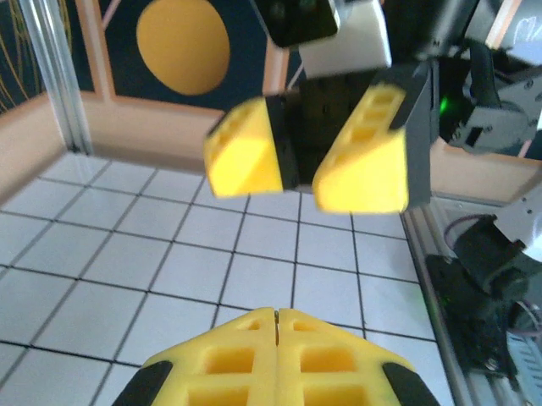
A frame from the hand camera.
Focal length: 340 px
1. What's the depth of the point at (202, 178) in this frame (centimetres)? Leave out the unit.
68.8
2. Can you estimate how far the point at (202, 178) is from the point at (389, 198) (centimetres)? Leave out the unit.
58.9
3. How far does the camera sit from the point at (205, 222) (centimetres)? Leave out the unit.
58.3
4. How far is the point at (146, 299) from where the picture was taken (centimetres)? Leave out the unit.
45.1
5. Find the depth of the point at (52, 260). Measure in centimetres. Leave out the unit.
48.5
